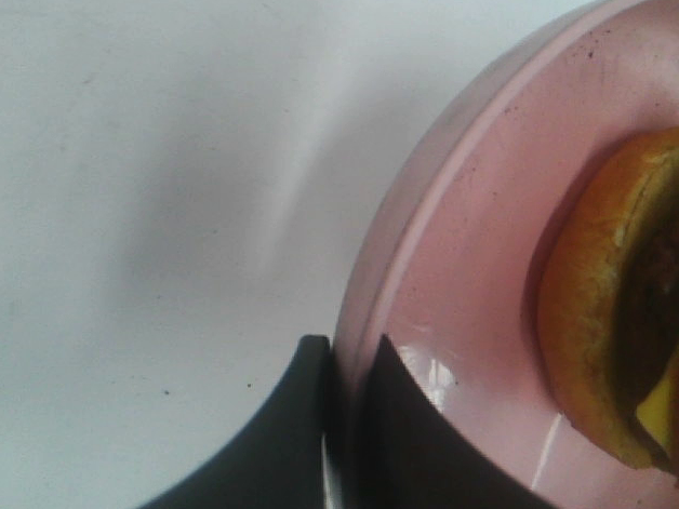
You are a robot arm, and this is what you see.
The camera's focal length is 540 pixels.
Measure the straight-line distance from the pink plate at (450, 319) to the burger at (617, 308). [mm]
42 millimeters.

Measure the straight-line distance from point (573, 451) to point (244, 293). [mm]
127 millimeters.

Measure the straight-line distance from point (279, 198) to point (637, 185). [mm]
130 millimeters.

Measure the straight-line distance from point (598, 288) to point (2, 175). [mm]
174 millimeters.

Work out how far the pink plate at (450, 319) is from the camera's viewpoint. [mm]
137 millimeters.

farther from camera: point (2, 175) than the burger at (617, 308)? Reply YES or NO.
YES.

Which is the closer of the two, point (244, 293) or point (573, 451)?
Point (573, 451).

